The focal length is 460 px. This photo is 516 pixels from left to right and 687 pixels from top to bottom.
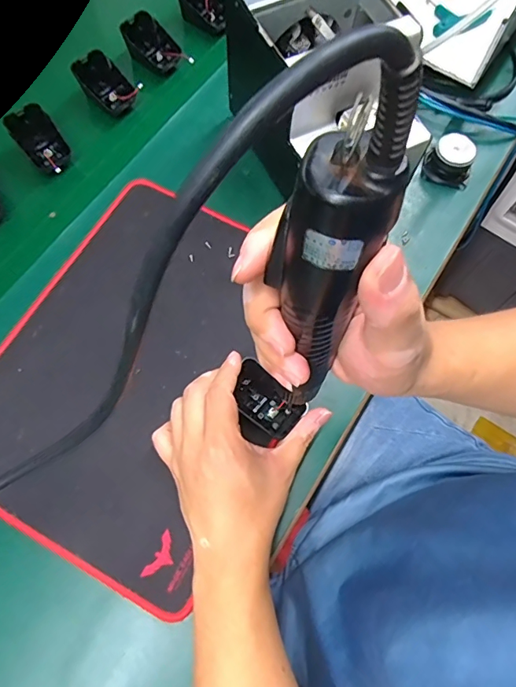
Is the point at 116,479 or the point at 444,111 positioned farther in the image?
the point at 444,111

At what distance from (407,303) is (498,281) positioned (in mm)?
957

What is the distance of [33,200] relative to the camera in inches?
19.28

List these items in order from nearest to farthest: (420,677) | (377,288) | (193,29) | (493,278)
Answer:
(377,288)
(420,677)
(193,29)
(493,278)

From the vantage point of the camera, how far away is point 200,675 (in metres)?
0.318

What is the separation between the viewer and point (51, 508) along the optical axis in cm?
38.2

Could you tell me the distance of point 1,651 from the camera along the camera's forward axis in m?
0.355

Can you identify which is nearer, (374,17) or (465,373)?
(465,373)

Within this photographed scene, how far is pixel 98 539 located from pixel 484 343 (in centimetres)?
32.7

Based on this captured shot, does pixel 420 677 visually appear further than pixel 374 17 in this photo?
No

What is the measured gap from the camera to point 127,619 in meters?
0.359

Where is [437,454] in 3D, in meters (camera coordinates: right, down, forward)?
(0.203, 0.126, 0.524)

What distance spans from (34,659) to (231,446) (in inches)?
8.94

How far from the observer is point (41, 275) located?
46.1 centimetres

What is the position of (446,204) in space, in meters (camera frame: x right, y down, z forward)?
(0.202, -0.149, 0.497)

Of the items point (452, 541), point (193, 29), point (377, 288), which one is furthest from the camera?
point (193, 29)

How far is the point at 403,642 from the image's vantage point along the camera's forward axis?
272mm

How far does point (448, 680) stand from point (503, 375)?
0.554 ft

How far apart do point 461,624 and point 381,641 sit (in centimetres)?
6.2

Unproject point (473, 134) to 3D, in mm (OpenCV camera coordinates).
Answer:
(248, -240, 532)

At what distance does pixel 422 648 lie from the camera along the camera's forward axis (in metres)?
0.260

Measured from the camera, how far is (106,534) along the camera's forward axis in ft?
1.247
